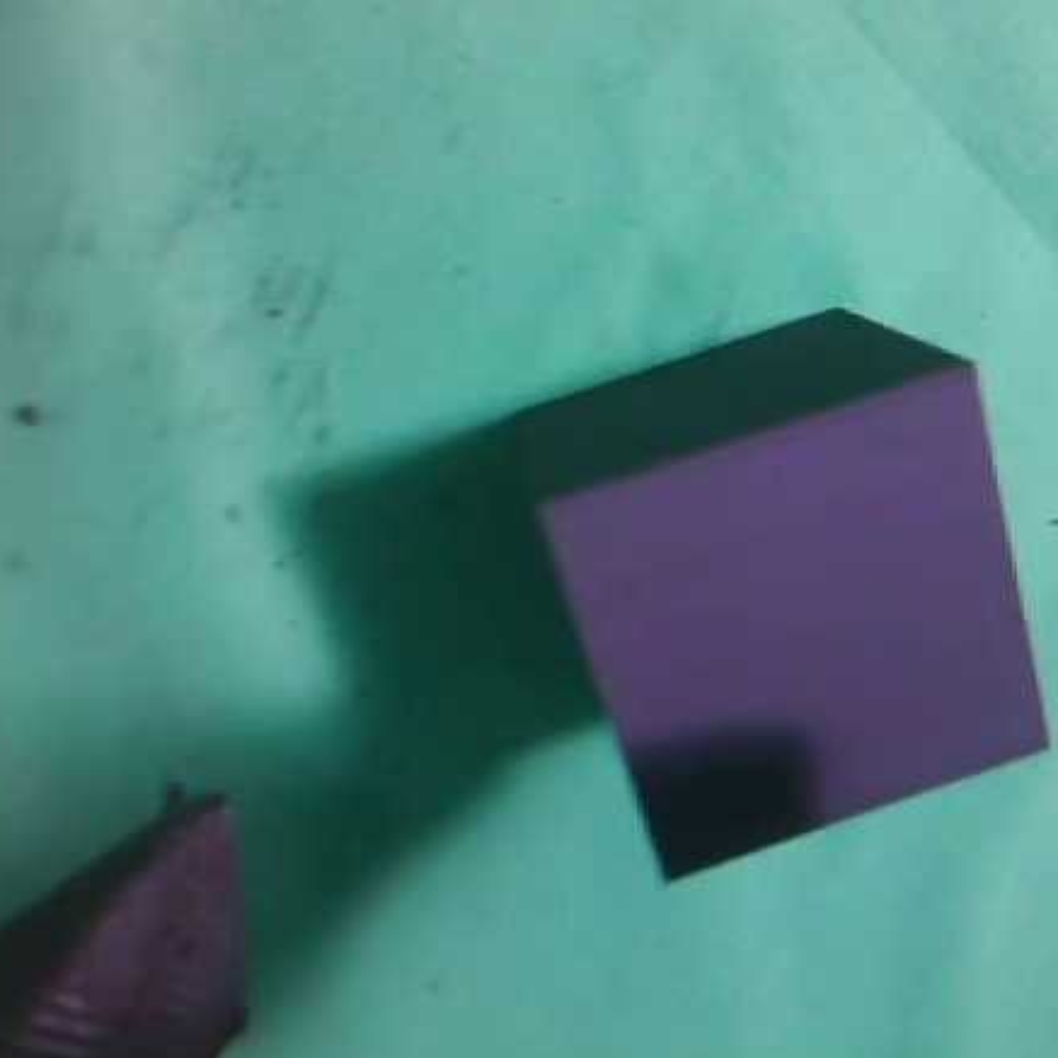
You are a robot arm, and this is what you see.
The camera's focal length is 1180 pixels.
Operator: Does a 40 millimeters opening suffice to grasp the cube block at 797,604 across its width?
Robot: no
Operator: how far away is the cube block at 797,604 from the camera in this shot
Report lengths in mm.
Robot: Somewhere near 157 millimeters.
